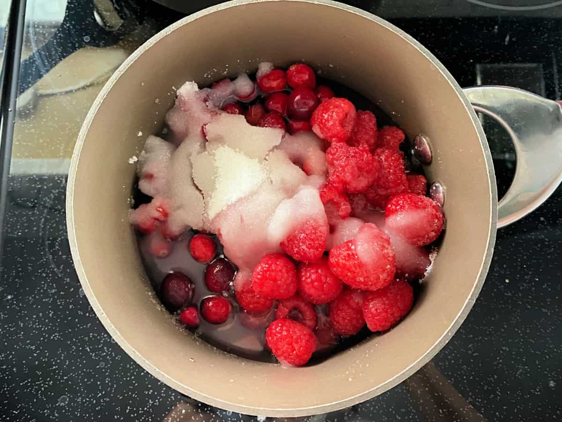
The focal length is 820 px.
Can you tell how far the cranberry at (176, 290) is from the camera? around 33.1 centimeters
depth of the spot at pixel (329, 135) around 33.7 centimeters
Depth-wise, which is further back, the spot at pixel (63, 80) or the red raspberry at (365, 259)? the spot at pixel (63, 80)
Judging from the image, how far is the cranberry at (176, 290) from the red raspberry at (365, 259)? around 7.9 centimeters
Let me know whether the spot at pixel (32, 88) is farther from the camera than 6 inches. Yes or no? yes
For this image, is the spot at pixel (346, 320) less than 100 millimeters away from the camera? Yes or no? no
